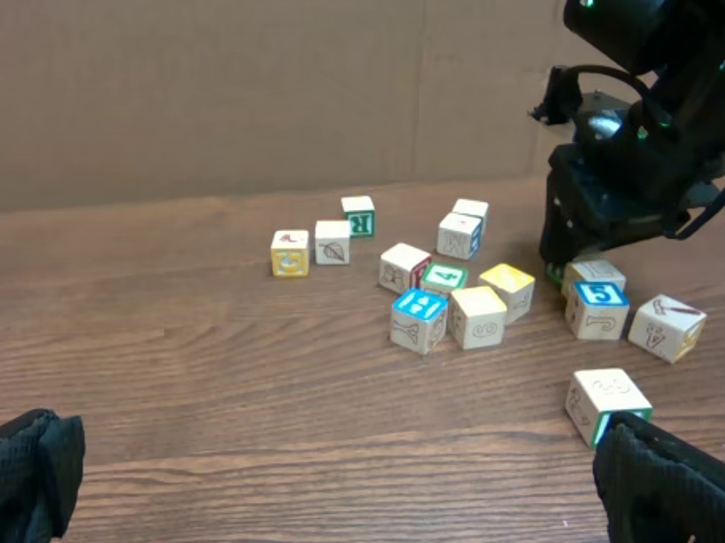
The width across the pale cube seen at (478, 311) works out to 1.5 in.
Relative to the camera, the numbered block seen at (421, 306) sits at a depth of 14.1 in.
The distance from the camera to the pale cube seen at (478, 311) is 13.9 in.
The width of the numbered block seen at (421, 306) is 1.6 in.
